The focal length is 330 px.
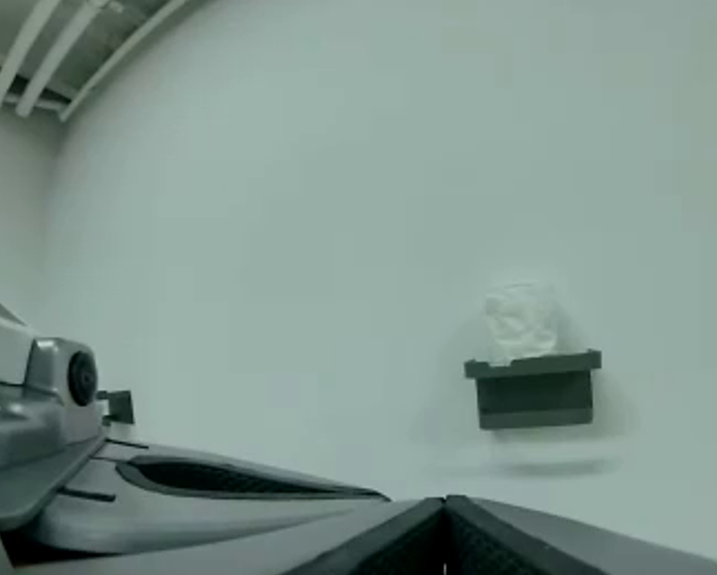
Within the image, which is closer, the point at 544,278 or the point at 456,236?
the point at 544,278

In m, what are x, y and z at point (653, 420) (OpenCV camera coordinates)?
(0.405, 0.181, 0.326)

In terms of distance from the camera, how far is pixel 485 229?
0.49 m

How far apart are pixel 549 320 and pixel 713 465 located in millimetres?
351

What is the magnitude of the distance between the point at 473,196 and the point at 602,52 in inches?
14.80

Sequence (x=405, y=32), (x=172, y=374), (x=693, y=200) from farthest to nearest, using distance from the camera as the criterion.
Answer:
(x=172, y=374), (x=405, y=32), (x=693, y=200)

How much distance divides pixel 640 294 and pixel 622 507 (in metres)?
0.32

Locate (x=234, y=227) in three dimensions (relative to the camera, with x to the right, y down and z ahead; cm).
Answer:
(-27.9, -13.5, 76.6)

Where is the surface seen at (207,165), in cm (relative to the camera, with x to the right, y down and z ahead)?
(-39.6, -31.6, 86.6)

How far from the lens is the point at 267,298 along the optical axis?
0.68 meters

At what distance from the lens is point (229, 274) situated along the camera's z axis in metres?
0.75

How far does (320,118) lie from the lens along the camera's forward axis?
69.4 cm

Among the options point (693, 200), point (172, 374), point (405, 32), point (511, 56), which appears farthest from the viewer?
point (172, 374)

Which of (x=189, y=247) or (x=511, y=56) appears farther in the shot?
(x=189, y=247)

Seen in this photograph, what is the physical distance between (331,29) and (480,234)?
66.2 centimetres

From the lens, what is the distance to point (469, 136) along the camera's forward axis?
1.745ft

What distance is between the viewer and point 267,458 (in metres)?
0.63

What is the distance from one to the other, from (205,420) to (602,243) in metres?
0.87

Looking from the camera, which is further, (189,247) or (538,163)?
(189,247)

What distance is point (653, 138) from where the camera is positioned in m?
0.39

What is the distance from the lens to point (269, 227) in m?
0.71

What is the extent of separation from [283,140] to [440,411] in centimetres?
64.3

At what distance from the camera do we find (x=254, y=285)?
2.314ft
